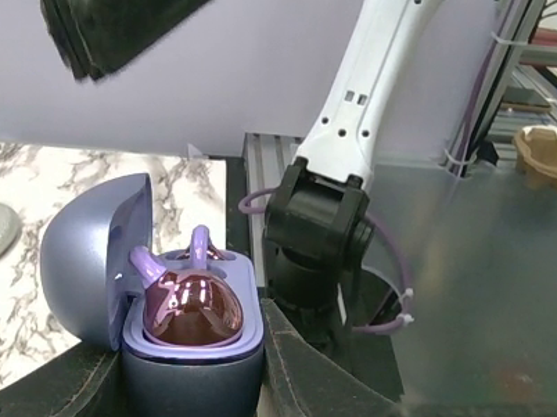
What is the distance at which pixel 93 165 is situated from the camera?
0.674 meters

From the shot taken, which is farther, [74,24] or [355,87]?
[355,87]

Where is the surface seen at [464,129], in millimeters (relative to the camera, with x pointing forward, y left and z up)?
(758, -246, 104)

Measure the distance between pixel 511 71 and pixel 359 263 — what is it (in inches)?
15.58

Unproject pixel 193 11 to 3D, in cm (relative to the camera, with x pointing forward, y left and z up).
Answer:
(10.3, 1.6, 3.7)

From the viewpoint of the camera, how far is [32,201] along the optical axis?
0.597m

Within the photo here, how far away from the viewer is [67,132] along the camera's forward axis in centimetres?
74.1

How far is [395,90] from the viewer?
44.8cm

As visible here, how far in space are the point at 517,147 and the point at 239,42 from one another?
0.403 m

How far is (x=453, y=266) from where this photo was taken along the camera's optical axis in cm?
62.2

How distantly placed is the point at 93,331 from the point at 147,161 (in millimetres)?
622

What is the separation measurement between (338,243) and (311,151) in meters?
0.077

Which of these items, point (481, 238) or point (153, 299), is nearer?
point (153, 299)

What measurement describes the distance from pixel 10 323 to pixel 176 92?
38.2 centimetres

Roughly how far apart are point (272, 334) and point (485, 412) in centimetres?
7.4

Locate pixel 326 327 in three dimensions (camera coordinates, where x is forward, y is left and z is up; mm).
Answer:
(511, -44, -112)

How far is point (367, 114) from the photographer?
1.433ft

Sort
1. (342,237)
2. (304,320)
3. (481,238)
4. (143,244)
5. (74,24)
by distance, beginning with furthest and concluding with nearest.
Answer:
(481,238)
(304,320)
(342,237)
(143,244)
(74,24)

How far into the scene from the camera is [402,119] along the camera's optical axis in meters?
0.767

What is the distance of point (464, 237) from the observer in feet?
2.190

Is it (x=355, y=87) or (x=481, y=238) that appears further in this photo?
(x=481, y=238)

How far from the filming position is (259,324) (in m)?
0.106

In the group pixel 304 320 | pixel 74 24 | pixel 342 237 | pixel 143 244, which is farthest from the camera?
pixel 304 320
